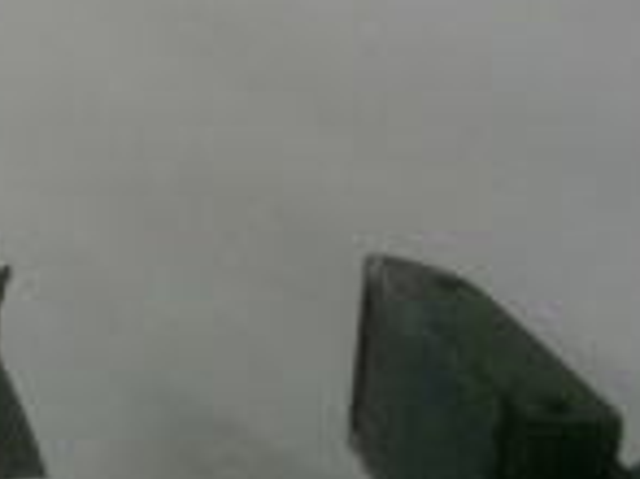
What is the depth value of the point at <585, 84>? (Unit: m) No need to be exact.
0.18
Please estimate how far the point at <550, 472> lies from the point at <80, 119>. (Unit: m) No need to be exact.
0.11
What's the camera's distance to the point at <80, 119>? (Unit: m) No need to be exact.
0.16
